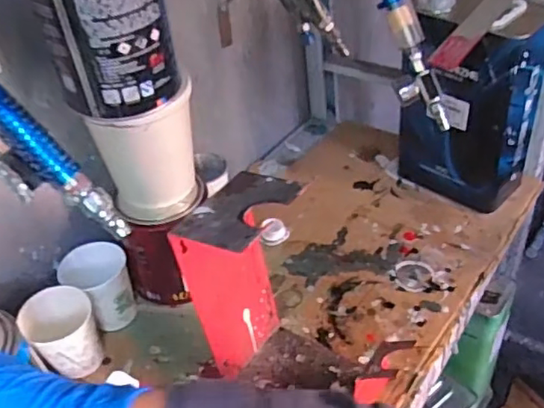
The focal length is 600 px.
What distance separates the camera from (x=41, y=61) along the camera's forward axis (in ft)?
2.017

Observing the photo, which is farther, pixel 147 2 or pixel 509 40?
pixel 509 40

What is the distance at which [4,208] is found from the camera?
0.626 m

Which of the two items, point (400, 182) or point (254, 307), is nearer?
point (254, 307)

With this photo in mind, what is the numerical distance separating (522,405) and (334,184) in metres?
0.979

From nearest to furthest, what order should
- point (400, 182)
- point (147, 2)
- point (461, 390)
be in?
point (147, 2) → point (400, 182) → point (461, 390)

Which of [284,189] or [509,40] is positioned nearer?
[284,189]

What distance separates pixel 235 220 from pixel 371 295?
274 millimetres

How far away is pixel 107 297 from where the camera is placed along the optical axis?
2.194 ft

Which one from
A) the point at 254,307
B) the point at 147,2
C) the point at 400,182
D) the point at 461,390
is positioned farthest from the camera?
the point at 461,390

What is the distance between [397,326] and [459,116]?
0.283m

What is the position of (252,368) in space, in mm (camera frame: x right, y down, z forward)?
(-20, 180, 641)

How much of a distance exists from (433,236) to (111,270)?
40.9 centimetres

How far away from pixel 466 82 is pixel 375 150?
0.242 m

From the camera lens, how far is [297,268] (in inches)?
29.83

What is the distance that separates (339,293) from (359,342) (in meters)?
0.081

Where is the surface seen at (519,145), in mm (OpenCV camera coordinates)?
(333, -78, 779)

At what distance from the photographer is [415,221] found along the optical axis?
0.813 meters

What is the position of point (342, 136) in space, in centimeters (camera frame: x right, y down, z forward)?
(11.9, -10.9, 98.9)

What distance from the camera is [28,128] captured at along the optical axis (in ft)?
1.172

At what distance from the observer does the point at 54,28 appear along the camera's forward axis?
516 mm

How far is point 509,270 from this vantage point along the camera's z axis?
983 mm

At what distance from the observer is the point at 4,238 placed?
63.0 cm
